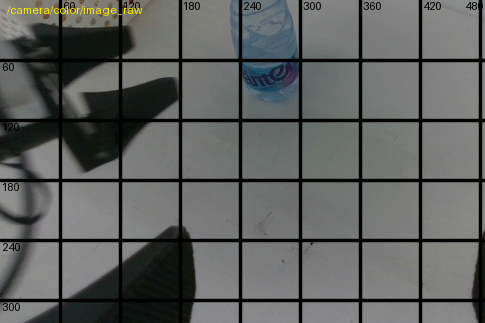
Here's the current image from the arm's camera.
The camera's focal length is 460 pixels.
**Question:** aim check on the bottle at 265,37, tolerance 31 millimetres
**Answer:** no

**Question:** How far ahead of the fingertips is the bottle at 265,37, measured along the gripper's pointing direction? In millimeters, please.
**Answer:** 360 millimetres forward.

